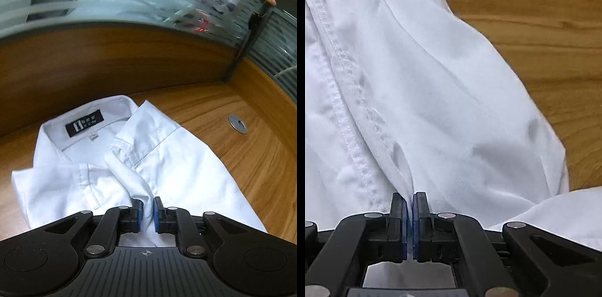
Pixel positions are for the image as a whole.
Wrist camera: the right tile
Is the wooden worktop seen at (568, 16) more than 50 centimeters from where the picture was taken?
no

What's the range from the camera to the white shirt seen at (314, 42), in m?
0.178 meters

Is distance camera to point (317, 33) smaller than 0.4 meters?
yes

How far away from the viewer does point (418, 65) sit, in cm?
17.8 centimeters

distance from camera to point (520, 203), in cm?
15.7 centimeters

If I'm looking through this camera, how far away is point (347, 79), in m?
0.166 meters

